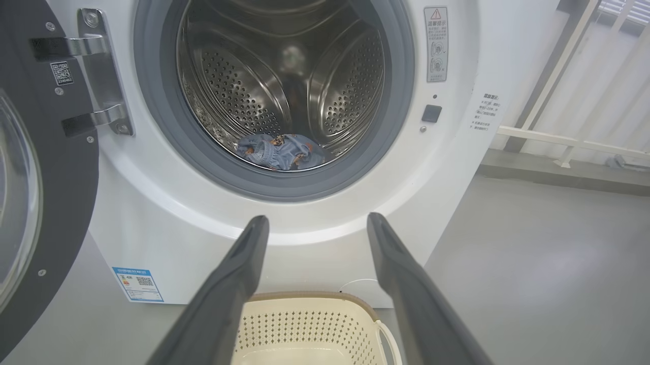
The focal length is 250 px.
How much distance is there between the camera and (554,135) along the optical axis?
1.258 m

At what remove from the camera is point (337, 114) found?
644 millimetres

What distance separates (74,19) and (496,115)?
0.463 metres

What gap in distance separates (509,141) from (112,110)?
5.399 feet

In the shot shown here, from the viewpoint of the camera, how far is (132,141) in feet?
0.972

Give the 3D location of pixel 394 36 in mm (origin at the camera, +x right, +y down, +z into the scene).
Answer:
(74, -151, 256)

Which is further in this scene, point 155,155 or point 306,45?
point 306,45

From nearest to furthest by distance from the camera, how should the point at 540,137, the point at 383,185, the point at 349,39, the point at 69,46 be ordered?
the point at 69,46, the point at 383,185, the point at 349,39, the point at 540,137

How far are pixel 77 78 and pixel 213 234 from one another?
0.245 m

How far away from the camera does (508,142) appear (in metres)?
1.330

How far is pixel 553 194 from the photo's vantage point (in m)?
1.133

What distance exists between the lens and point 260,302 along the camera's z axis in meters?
0.398

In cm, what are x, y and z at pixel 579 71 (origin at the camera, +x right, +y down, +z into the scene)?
(120.5, -51.1, 108.9)

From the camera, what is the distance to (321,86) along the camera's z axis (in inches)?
24.21

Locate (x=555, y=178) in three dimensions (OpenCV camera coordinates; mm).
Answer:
(1184, 0, 1216)

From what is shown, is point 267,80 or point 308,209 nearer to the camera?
point 308,209

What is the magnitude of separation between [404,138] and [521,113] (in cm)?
129.2

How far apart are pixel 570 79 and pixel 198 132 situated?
63.28 inches

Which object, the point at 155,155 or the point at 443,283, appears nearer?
the point at 155,155

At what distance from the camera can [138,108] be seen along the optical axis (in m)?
0.276

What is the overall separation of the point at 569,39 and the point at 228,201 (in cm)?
151.7

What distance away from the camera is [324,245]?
0.400 meters

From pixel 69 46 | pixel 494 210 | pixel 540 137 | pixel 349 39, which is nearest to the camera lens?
pixel 69 46
